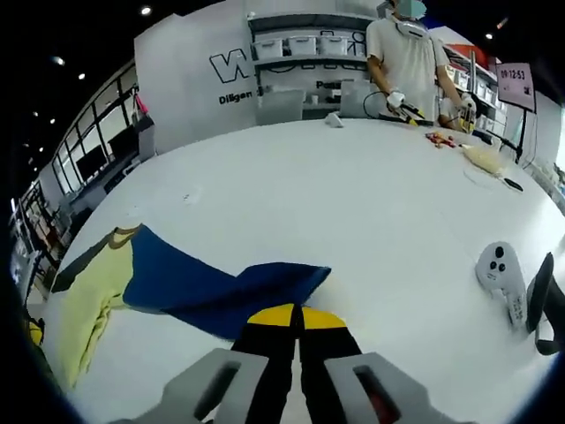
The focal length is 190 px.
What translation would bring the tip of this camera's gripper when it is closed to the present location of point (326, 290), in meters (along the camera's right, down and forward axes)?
(0.023, 0.017, 0.057)

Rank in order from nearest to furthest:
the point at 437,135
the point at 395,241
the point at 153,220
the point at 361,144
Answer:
the point at 395,241, the point at 153,220, the point at 361,144, the point at 437,135

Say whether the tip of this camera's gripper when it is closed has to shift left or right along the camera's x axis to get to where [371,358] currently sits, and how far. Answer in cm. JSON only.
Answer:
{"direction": "right", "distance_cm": 1.7}

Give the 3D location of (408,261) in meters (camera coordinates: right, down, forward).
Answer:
(0.139, 0.048, 0.193)

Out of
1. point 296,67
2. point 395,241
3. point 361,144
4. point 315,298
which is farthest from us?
point 296,67

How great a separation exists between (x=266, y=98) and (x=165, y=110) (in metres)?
1.556

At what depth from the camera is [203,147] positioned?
27.10 inches

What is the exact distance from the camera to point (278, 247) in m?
0.236

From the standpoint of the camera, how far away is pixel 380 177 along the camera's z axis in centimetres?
34.0

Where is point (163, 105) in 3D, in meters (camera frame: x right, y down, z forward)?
(-1.771, -1.581, 1.710)

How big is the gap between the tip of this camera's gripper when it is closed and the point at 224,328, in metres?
0.101

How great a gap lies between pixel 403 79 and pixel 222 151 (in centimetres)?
91.9

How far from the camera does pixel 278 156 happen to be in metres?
0.463

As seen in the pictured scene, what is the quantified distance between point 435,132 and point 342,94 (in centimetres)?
121.9

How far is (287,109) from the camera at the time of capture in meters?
1.496

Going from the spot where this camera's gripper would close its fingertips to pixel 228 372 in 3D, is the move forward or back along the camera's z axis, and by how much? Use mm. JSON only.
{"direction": "back", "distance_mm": 82}

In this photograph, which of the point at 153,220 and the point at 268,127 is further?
the point at 268,127

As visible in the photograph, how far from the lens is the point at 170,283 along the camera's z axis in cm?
20.0

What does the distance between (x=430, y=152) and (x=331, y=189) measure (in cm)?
41.5

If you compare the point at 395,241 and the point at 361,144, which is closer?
the point at 395,241

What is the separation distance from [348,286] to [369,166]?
0.294 meters

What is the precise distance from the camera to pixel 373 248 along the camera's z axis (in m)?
0.215

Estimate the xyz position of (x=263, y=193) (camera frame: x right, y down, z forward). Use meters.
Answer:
(-0.055, -0.052, 0.338)

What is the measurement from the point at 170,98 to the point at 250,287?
2.801m

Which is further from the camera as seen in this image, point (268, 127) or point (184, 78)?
point (184, 78)

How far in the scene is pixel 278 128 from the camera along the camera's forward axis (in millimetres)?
731

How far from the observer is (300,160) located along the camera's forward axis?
430 millimetres
